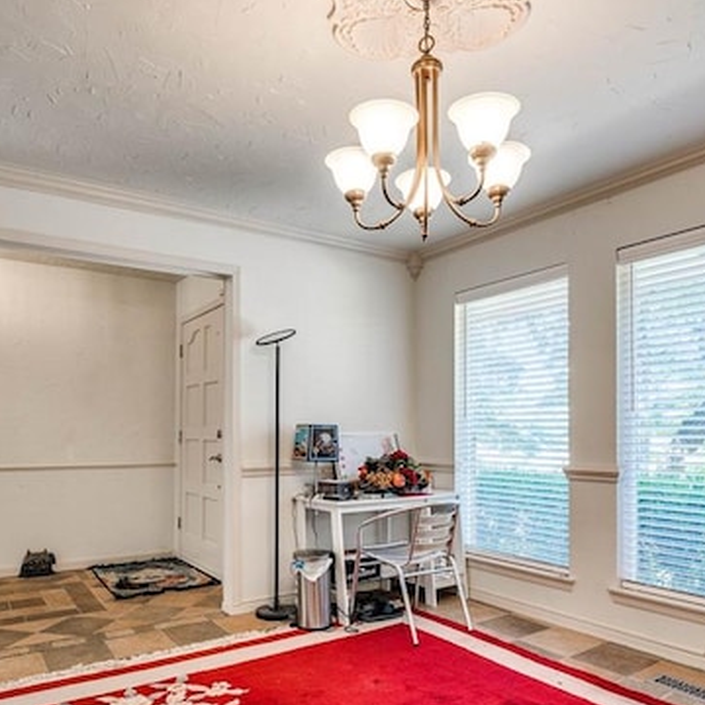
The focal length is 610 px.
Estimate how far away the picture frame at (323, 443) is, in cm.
414.5
